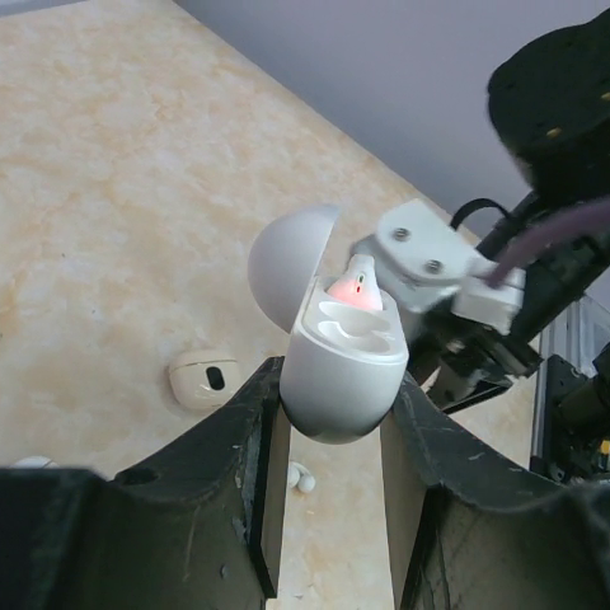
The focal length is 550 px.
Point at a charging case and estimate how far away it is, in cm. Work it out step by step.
Location: (345, 365)
Endpoints: (299, 211), (362, 437)
Apparent size = sqrt((362 - 299)^2 + (437 - 211)^2) = 235 px
True size: about 4.6 cm
Distance from the camera = focal length * true size / apparent size = 550 * 4.6 / 235 = 10.8 cm
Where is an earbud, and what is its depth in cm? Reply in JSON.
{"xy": [356, 289], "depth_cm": 11.6}
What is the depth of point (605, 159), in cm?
22.3
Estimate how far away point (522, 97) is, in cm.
22.4
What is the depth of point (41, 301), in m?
0.391
